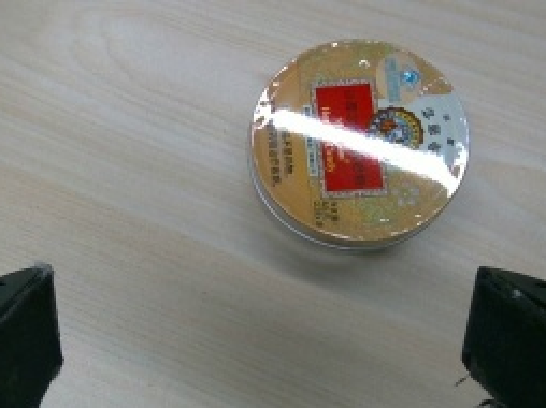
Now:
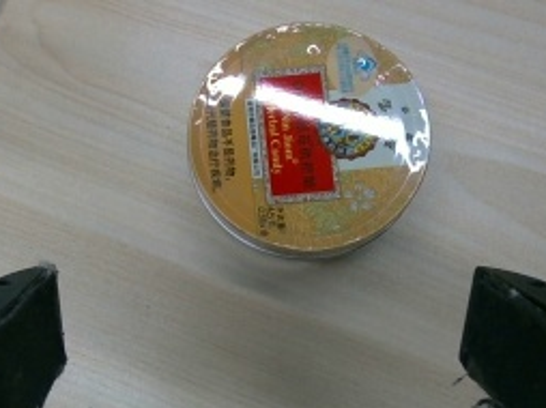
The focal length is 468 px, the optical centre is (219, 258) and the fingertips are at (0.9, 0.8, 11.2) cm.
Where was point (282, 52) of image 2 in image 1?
[335, 65]
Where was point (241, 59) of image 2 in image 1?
[298, 70]
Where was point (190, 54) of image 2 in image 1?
[244, 66]
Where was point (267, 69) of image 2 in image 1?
[322, 80]
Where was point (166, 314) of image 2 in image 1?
[221, 300]
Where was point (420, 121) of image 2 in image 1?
[460, 128]
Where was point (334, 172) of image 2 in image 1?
[382, 172]
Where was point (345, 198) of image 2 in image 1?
[392, 195]
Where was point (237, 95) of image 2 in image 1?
[295, 102]
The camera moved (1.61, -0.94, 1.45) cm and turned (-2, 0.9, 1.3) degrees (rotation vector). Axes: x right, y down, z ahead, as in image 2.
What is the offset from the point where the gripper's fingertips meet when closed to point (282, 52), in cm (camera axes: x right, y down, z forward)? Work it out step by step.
Same point in image 1: (335, 65)
Lens distortion: small
Without the rotation = (335, 65) rotated by (2, -0.9, -1.3) degrees = (324, 44)
Parallax in x = 324 - 282 = 42 px
Pixels from centre = 324 - 219 = 105 px
Depth = (focal length × move right - pixels from centre × move ahead) / parallax = (468 × 1.61 - 105 × 1.45) / 42 = (753.48 - 152.25) / 42 = 601.23 / 42 = 14.3 cm
Right of the camera = (x - centre x) × depth / focal length = (282 - 219) × 14.3 / 468 = 1.9 cm
Down from the camera = (y - centre y) × depth / focal length = (52 - 258) × 14.3 / 468 = -6.3 cm
Offset = (right, down, depth) - fingertips = (1.9, -6.3, 14.3) - (0.9, 0.8, 11.2) = (1.0, -7.1, 3.1) cm
Between the fingers? no
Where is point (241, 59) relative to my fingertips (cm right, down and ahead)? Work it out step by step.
Same point in image 1: (298, 70)
Lens distortion: small
Without the rotation = (298, 70) rotated by (2, -0.9, -1.3) degrees = (287, 50)
Parallax in x = 287 - 241 = 46 px
Pixels from centre = 287 - 219 = 68 px
Depth = (focal length × move right - pixels from centre × move ahead) / parallax = (468 × 1.61 - 68 × 1.45) / 46 = (753.48 - 98.6) / 46 = 654.88 / 46 = 14.2 cm
Right of the camera = (x - centre x) × depth / focal length = (241 - 219) × 14.2 / 468 = 0.7 cm
Down from the camera = (y - centre y) × depth / focal length = (59 - 258) × 14.2 / 468 = -6.0 cm
Offset = (right, down, depth) - fingertips = (0.7, -6.0, 14.2) - (0.9, 0.8, 11.2) = (-0.2, -6.8, 3.0) cm
Between the fingers? no
